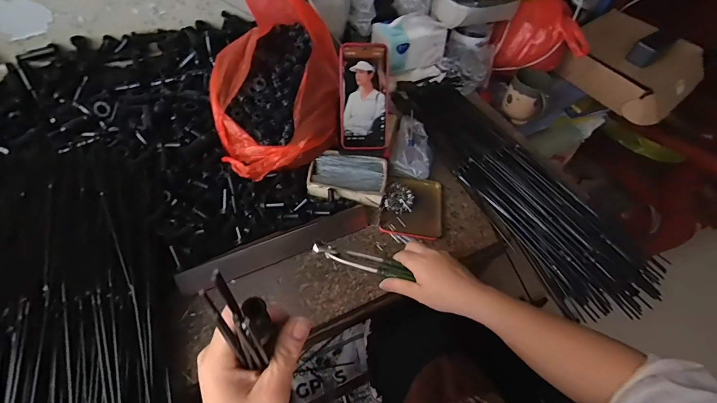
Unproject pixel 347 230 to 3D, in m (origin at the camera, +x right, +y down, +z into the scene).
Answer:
(-0.018, 0.047, 0.576)

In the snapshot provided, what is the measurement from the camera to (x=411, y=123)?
0.672 meters

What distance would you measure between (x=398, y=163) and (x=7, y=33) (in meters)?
0.726

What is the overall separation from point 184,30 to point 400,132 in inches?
19.03

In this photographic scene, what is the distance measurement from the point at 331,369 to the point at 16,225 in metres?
0.988

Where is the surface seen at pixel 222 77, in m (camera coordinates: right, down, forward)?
(-0.219, -0.201, 0.577)

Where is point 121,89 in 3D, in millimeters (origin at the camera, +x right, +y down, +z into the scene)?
(-427, -202, 643)

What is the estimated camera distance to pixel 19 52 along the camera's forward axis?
0.645 m

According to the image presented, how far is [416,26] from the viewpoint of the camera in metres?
0.755

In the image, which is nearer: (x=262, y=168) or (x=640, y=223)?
(x=262, y=168)

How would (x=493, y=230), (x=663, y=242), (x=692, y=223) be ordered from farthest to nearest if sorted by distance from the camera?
(x=663, y=242) → (x=692, y=223) → (x=493, y=230)

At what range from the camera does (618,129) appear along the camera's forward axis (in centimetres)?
144.7

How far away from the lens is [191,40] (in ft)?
2.365

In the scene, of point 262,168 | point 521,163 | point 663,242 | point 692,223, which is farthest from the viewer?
point 663,242

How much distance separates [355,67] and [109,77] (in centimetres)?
47.7

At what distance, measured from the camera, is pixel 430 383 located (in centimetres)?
60.7

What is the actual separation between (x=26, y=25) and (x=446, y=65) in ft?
2.704

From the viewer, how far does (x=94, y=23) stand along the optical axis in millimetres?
676

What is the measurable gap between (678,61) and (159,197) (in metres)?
1.321

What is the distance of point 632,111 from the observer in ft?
2.924

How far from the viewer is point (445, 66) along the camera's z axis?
2.785ft

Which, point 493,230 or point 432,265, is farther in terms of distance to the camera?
point 493,230

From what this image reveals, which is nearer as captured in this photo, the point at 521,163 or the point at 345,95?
the point at 345,95
